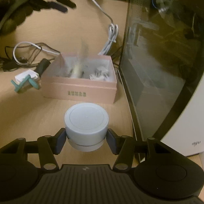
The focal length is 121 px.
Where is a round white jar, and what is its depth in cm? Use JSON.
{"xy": [86, 122], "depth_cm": 12.3}
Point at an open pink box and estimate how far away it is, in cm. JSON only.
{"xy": [80, 88], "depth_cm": 31.0}
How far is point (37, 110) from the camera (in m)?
0.300
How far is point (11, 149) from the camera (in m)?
0.066
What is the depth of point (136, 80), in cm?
27.4
